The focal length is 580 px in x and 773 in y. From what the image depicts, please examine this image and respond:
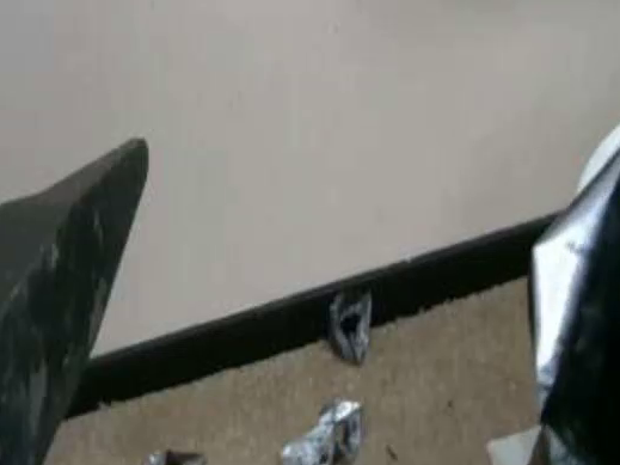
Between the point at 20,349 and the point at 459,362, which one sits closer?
the point at 20,349

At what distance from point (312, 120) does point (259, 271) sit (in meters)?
0.150

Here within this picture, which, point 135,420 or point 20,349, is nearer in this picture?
point 20,349

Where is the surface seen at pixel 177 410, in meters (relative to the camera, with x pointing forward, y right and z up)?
(0.686, -0.149, -0.150)

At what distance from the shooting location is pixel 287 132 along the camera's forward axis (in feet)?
1.926

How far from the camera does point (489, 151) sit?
2.038 ft

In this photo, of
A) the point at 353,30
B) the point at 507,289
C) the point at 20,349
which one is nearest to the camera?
the point at 20,349

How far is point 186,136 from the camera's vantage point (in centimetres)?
57.8

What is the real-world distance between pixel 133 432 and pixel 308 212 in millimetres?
273

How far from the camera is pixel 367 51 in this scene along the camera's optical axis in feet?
1.833

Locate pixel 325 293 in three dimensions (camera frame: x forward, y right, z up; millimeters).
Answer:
(679, 19, -51)

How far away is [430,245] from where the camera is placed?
0.672 metres

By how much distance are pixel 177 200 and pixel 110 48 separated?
0.440ft

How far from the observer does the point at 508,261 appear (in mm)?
682

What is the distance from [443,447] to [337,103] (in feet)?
0.888

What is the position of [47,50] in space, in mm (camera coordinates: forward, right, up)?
(527, -236, 123)

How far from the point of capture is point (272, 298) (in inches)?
26.77

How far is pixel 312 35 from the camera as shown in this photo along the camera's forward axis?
545mm

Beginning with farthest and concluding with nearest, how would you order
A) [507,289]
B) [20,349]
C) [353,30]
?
[507,289] > [353,30] > [20,349]

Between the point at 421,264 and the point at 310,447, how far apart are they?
0.201 m

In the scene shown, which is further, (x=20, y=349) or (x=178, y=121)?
(x=178, y=121)

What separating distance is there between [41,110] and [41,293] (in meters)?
0.519

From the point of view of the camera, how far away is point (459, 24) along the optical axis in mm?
555
